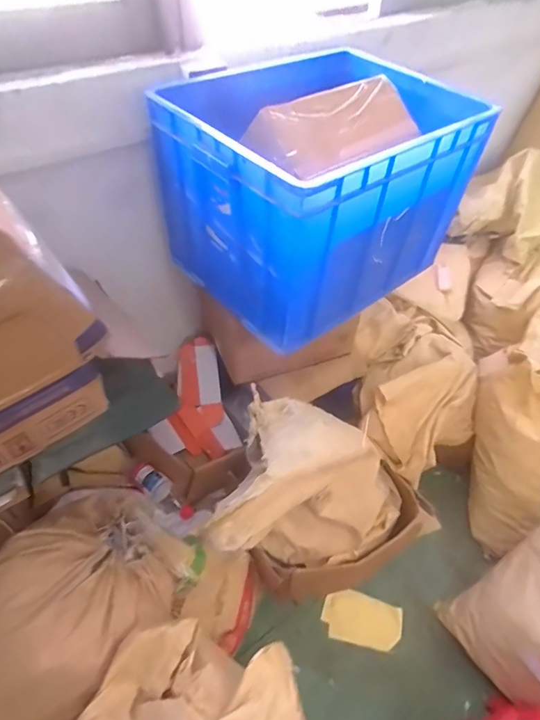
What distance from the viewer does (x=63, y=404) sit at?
2.287 ft

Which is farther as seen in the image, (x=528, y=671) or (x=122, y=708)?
(x=528, y=671)

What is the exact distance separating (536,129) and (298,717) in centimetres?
188.1

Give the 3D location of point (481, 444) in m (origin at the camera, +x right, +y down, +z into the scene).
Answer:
(0.643, 0.257, 1.328)

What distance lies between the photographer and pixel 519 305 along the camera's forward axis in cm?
139.8

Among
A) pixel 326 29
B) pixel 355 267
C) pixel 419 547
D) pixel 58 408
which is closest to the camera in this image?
pixel 58 408

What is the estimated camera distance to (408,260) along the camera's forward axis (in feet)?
3.227

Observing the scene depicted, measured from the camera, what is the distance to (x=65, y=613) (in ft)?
2.558

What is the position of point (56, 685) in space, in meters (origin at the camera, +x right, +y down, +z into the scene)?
(-0.358, 0.546, 0.749)

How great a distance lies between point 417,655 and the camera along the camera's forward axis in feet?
3.859

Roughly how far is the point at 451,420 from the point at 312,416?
0.555 m

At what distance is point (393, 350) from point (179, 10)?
94.5 cm

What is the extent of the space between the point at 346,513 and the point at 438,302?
0.781 m

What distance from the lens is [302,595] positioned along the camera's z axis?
1256 millimetres

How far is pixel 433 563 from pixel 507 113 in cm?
162.3

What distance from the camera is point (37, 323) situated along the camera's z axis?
0.568m

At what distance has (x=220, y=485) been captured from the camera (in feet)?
3.789

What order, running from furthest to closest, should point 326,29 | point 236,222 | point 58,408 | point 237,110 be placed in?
point 326,29 > point 237,110 > point 236,222 > point 58,408

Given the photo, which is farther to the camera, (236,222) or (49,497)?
(49,497)

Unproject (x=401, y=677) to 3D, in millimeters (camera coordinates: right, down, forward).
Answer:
(343, 830, 1151)

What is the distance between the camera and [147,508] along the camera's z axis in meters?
1.031

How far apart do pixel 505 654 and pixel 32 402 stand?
1.171 metres
